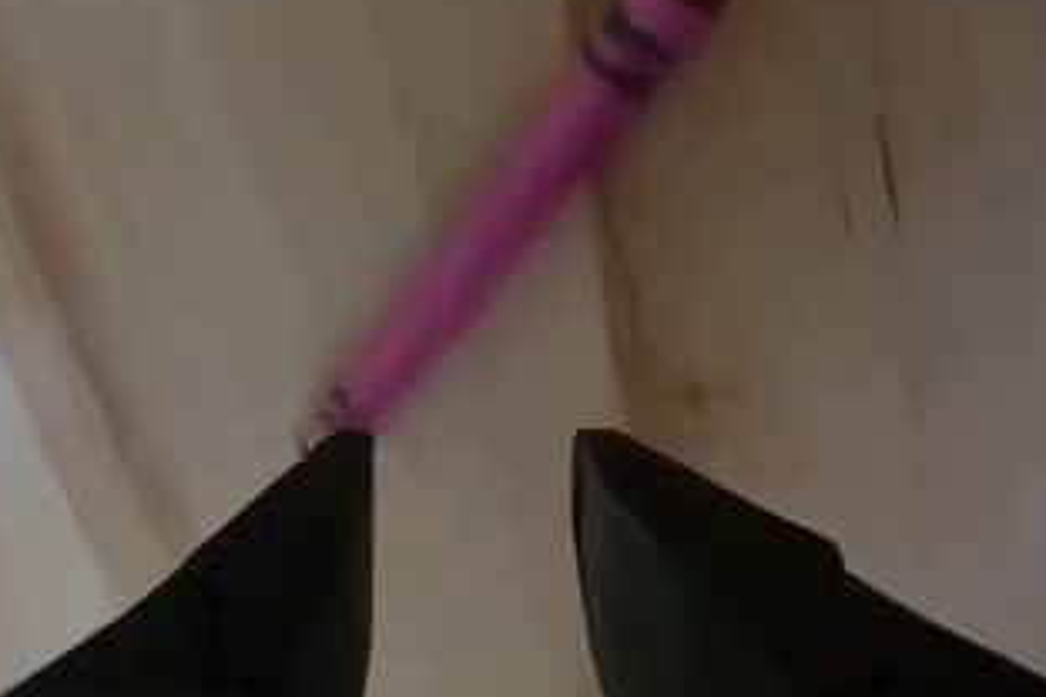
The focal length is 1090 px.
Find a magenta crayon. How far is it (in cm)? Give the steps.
Pixel: (507, 226)
Opposite edges: (476, 178), (546, 231)
Size in pixels = sqrt((546 - 476)^2 + (231 - 178)^2) = 88 px
True size ≈ 1.0 cm
Depth = focal length * true size / size in pixels = 1090 * 1.0 / 88 = 12.4 cm
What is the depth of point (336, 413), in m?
0.151
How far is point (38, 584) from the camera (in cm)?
19.2
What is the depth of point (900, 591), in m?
0.141
